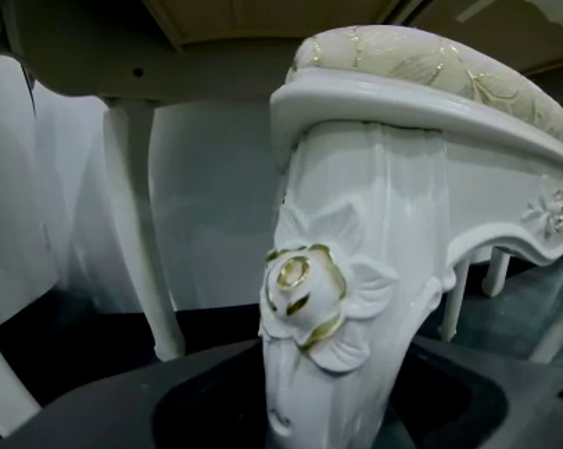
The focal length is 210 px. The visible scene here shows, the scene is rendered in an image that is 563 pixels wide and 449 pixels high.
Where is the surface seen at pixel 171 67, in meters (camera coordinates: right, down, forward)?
(-0.205, -0.273, 0.317)

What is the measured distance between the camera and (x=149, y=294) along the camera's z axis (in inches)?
15.27

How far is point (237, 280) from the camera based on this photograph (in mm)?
467

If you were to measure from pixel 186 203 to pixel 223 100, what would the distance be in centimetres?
21.0

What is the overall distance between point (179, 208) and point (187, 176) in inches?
2.63

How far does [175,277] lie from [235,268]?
0.137m

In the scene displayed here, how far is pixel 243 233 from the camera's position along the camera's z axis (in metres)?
0.450

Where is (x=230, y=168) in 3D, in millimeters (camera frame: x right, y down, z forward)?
(-102, -111, 420)

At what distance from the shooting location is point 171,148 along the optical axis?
1.313ft

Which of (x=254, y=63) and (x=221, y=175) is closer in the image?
(x=254, y=63)

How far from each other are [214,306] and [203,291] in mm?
44

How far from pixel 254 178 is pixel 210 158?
3.76 inches

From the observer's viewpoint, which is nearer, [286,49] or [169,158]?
[286,49]

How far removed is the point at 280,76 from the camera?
34.1 centimetres

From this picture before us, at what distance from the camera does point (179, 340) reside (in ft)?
1.424

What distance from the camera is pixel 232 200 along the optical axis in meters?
0.435

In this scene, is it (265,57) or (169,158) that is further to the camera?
(169,158)

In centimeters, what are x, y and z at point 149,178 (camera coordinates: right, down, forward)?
(-27.4, -9.5, 41.3)

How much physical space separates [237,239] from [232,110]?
0.257 m

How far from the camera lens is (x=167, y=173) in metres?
0.413

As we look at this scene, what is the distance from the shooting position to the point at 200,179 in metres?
0.421
